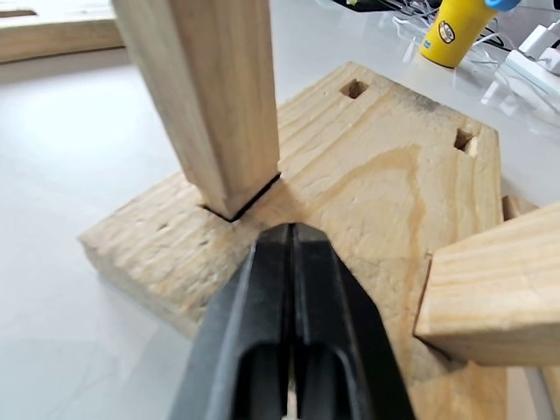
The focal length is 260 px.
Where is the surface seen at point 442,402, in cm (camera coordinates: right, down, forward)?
(4.8, 5.4, 8.0)

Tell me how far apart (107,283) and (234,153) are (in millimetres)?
74

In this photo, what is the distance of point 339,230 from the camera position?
0.111m

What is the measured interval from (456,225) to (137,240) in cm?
13.4

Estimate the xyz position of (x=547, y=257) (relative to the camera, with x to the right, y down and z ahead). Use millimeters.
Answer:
(71, 9, 71)

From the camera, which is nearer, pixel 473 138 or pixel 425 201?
pixel 425 201

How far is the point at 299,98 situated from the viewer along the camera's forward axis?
0.561 ft

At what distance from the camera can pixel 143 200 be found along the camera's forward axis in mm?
103

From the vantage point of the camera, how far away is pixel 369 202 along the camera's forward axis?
0.401ft

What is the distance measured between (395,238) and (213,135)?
0.274 feet

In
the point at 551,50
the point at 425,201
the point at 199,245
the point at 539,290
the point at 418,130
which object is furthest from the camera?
the point at 551,50

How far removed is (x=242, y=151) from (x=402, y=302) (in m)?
0.078

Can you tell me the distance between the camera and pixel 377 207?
0.398 ft

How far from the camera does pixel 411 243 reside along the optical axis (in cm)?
11.3

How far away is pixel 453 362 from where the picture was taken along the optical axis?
0.285ft

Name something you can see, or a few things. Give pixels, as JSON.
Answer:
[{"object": "legs", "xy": [210, 87]}]

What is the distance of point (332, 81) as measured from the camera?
0.189m

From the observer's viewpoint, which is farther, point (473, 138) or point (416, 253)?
point (473, 138)
